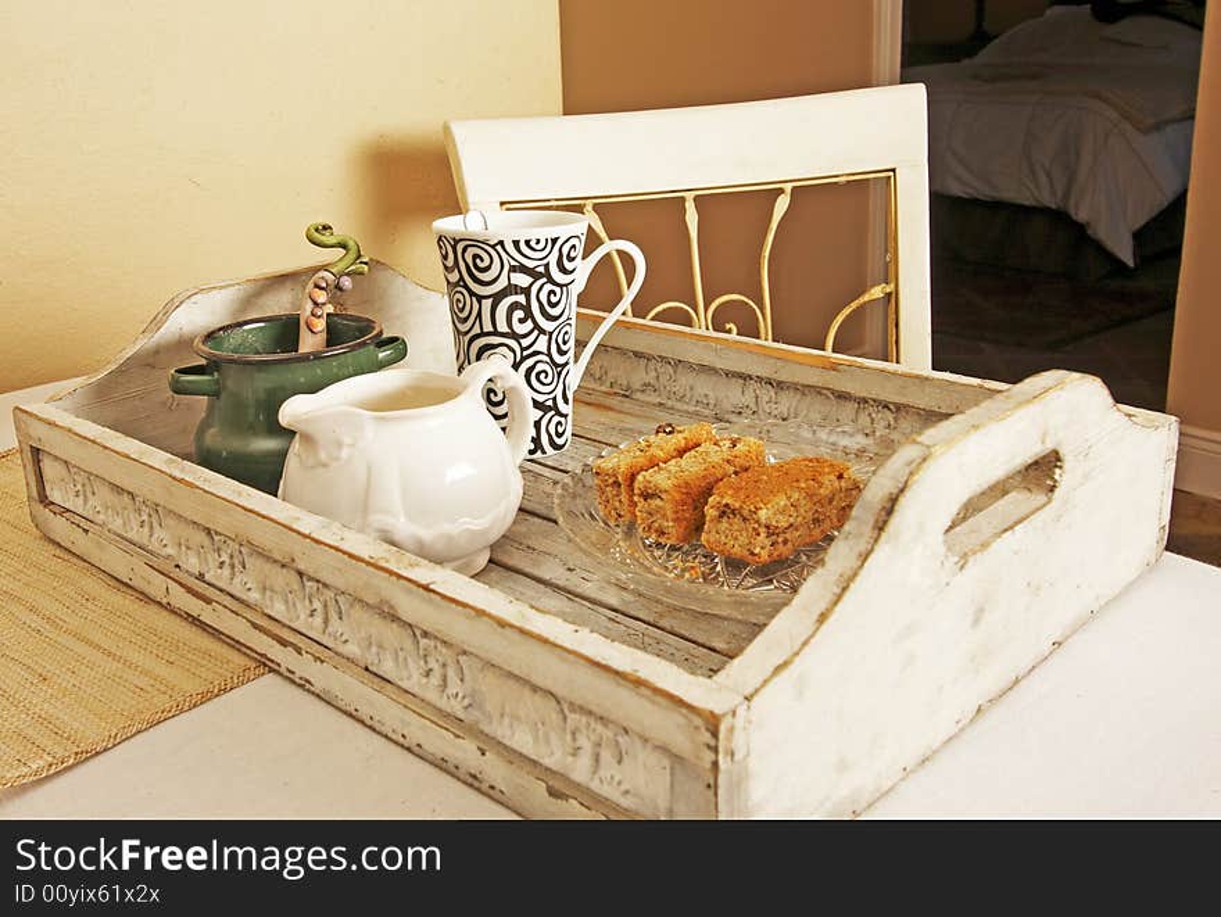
estimated depth of the green ceramic sugar pot at <280, 368> (m) = 0.88
distance from camera to the clear glass plate at <694, 559> (m) = 0.83
the white ceramic milk jug at <412, 459> distance to camera (m) = 0.80
straight-line distance the green ceramic sugar pot at <280, 368> to the white ceramic mug at <527, 304> (m) = 0.14
